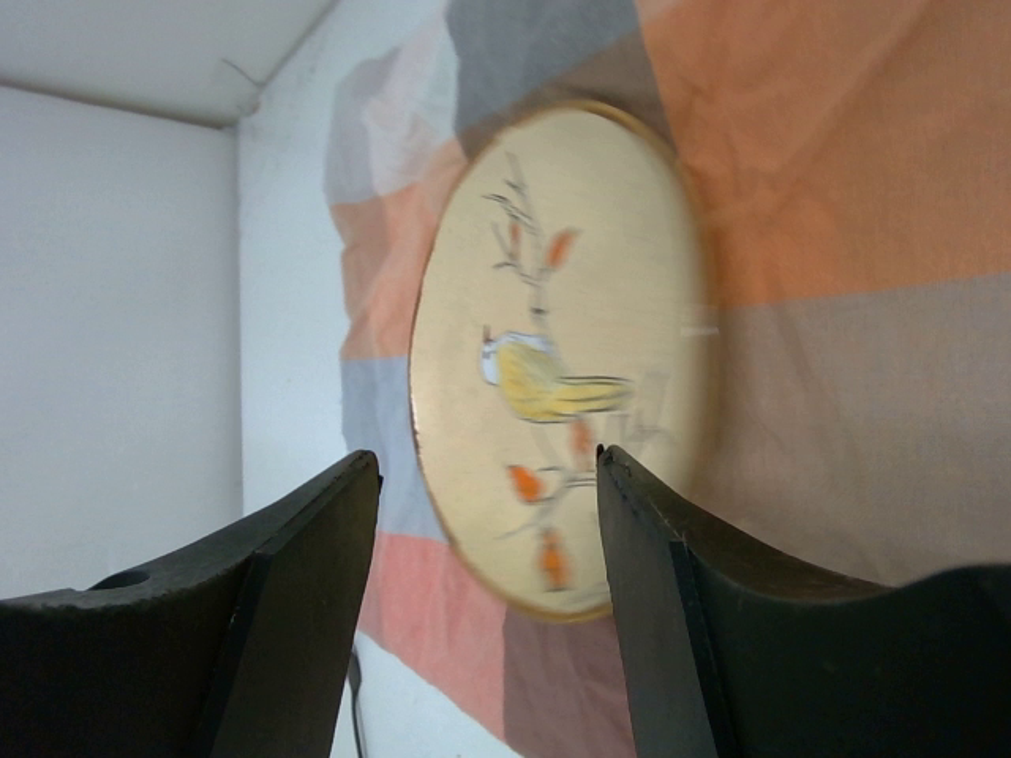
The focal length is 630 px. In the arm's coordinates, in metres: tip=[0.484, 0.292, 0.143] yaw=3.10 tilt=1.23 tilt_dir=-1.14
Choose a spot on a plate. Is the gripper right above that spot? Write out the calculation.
Plate: pixel (553, 348)
Going straight down, the gripper lands at: (702, 461)
Offset right in the picture ~ -0.070 m
Offset up in the picture ~ 0.048 m
Picture right, in the arm's axes = (cos(yaw), sin(yaw)) = (cos(3.10), sin(3.10)) = (-0.999, 0.042)
Picture up, in the arm's axes = (-sin(yaw), cos(yaw)) = (-0.042, -0.999)
Move = offset right * picture right + offset up * picture up = -0.070 * (-0.999, 0.042) + 0.048 * (-0.042, -0.999) = (0.068, -0.051) m
Target = tip + move = (0.484, 0.292) + (0.068, -0.051) = (0.552, 0.241) m
Distance to move = sqrt(0.068**2 + (-0.051)**2) = 0.085 m
Lined up (within 0.02 m)? 0.085 >= 0.02, so no
